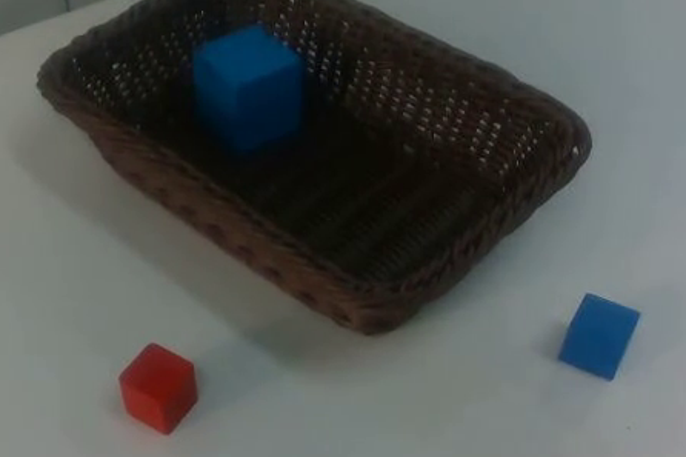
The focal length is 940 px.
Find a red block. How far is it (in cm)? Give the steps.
Position in the image: (157, 388)
Edges: (123, 369), (192, 406)
Apparent span = √((192 - 123)² + (406 - 369)²) = 78 px
Physical span ≈ 4.1 cm
Depth = focal length × physical span / apparent span = 940 × 4.1 / 78 = 49.4 cm
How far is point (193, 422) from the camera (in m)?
0.48
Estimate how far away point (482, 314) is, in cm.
52.9
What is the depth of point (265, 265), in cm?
50.4
